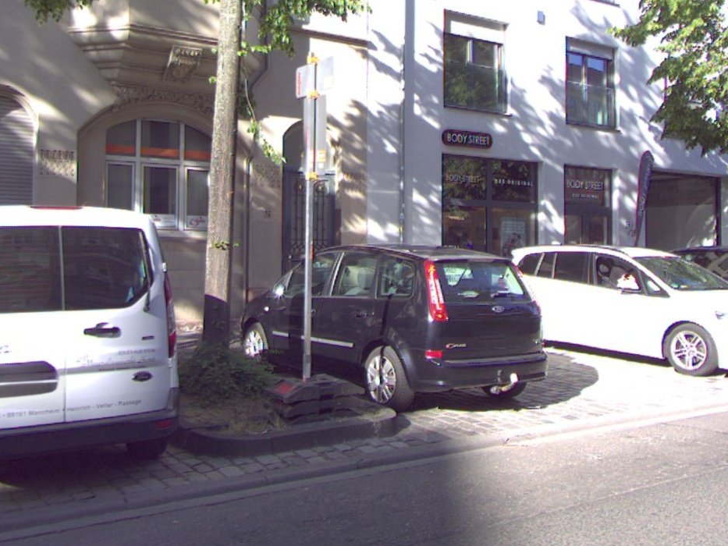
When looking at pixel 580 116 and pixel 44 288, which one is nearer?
pixel 44 288

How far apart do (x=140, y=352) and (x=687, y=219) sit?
21.9 metres

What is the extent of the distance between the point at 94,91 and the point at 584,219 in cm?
1205

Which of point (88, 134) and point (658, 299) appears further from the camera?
point (88, 134)

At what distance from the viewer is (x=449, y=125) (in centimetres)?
1610

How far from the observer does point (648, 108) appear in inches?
801

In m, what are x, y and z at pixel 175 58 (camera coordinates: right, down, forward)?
(-3.01, -3.28, 11.85)

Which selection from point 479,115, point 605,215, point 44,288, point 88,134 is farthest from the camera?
point 605,215

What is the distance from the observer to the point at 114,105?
470 inches

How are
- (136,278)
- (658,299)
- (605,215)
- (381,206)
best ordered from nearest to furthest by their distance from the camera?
(136,278) < (658,299) < (381,206) < (605,215)

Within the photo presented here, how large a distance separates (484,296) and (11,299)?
4.39 m

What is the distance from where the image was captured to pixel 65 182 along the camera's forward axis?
11.4m

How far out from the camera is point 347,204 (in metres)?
14.7

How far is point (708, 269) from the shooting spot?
11624mm

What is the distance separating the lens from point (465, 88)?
16752mm

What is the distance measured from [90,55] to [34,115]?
49.1 inches

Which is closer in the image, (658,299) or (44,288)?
(44,288)

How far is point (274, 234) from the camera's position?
538 inches

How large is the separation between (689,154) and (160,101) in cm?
1494

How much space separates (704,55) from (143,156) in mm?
11524

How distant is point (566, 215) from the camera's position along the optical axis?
21.5 meters

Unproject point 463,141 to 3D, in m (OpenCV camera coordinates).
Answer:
(2.08, -2.70, 16.51)

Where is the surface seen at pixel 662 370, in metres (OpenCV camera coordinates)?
(3.69, 1.15, 10.18)
